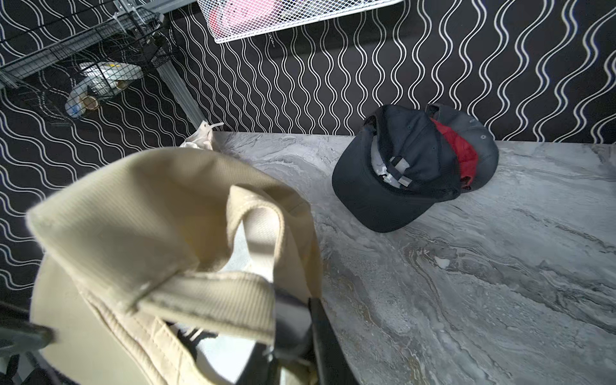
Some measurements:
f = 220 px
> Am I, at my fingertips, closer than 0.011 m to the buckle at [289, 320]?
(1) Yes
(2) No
(2)
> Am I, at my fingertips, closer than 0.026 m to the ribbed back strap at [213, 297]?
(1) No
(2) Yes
(1)
